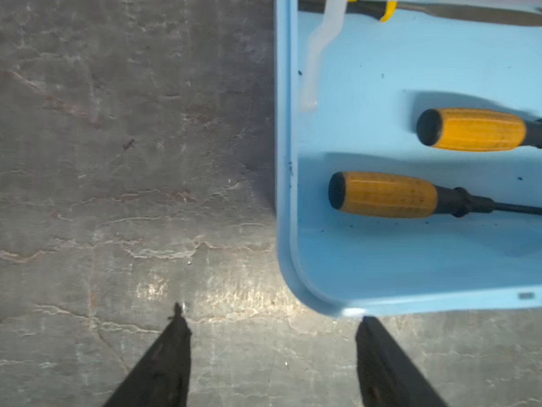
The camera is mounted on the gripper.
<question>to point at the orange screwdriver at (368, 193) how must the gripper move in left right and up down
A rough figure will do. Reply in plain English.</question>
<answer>Correction is 5 centimeters to the right and 0 centimeters up.</answer>
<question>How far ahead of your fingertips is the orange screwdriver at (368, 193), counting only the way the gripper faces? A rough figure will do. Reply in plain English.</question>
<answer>Roughly 7 centimeters ahead of the tips.</answer>
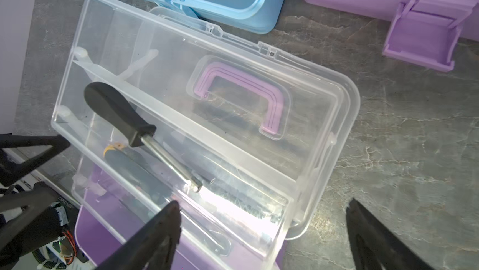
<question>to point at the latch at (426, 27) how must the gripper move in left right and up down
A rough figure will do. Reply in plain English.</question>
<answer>Correction is 14 centimeters to the right and 7 centimeters up.</answer>
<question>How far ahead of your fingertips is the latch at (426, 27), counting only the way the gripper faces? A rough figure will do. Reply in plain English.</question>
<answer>Roughly 11 centimeters ahead of the tips.</answer>
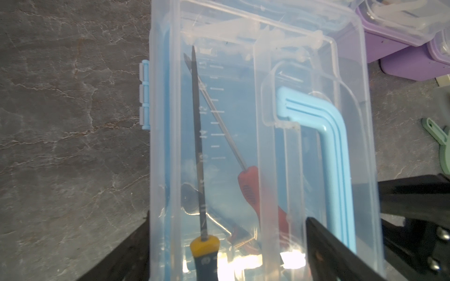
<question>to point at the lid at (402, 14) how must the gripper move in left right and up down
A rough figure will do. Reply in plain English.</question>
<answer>Correction is 22 centimeters to the right and 13 centimeters up.</answer>
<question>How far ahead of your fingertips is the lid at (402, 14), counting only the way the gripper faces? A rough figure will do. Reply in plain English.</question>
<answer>Roughly 17 centimeters ahead of the tips.</answer>
